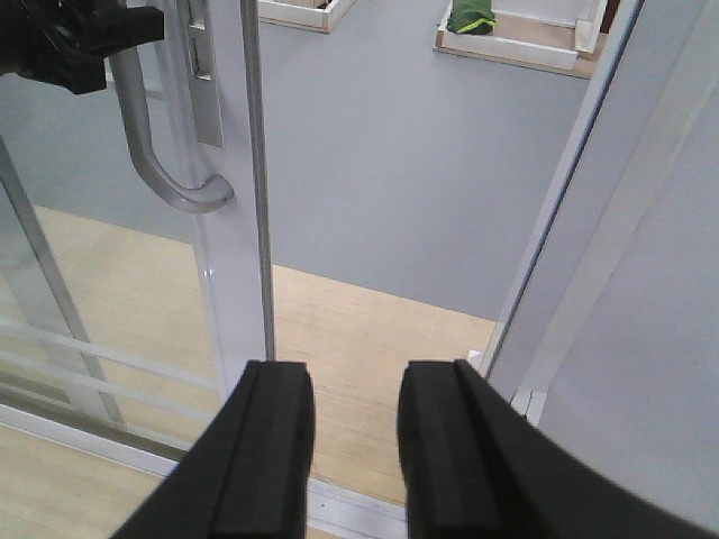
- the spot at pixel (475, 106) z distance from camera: 218.6 cm
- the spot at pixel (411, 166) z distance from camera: 186.5 cm
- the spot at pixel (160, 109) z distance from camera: 47.1 cm
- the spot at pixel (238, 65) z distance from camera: 43.0 cm
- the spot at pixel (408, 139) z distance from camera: 198.3 cm
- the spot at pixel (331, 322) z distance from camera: 134.2 cm
